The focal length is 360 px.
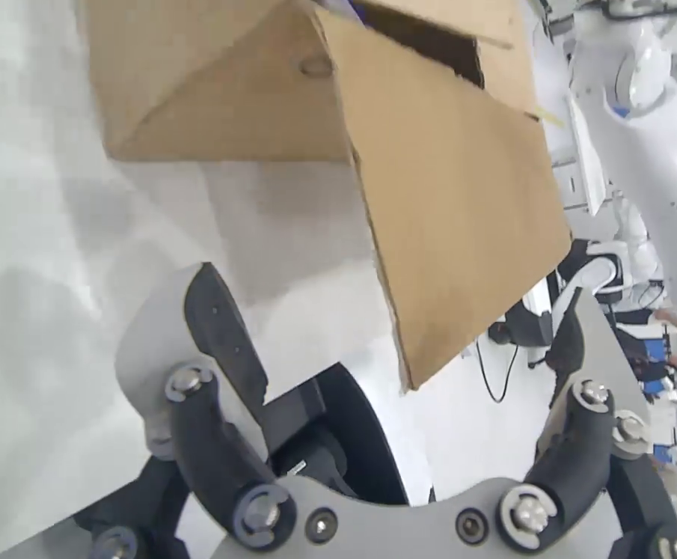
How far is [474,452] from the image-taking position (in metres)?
1.87

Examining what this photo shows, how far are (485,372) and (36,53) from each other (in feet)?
7.02

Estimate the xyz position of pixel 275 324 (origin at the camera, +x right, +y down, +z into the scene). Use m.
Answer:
(-0.048, 0.035, 0.292)

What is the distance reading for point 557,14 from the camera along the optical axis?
4265mm

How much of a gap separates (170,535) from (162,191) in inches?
7.92

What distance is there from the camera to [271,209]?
0.29m

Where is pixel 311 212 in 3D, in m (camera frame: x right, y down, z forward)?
(-0.023, -0.061, 0.327)

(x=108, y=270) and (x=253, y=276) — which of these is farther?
(x=253, y=276)

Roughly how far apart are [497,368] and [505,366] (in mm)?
129

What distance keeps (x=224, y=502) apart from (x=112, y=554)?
0.03m

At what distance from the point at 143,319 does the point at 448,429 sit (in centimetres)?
183.0

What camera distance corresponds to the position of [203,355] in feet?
0.30

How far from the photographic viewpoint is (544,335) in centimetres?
176.4

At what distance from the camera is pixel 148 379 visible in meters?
0.09

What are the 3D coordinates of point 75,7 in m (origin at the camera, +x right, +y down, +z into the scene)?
(-0.146, -0.150, 0.206)

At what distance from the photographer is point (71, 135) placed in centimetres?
20.5

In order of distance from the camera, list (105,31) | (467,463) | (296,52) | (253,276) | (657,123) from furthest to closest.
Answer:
(467,463) > (657,123) > (253,276) > (105,31) > (296,52)

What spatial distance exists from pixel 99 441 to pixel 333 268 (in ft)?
0.69

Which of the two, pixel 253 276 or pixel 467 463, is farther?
pixel 467 463

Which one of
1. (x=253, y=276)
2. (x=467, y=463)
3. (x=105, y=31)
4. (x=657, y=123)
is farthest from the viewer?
(x=467, y=463)

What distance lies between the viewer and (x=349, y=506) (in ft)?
0.21

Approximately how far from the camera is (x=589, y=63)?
0.36m

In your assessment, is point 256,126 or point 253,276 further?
point 253,276
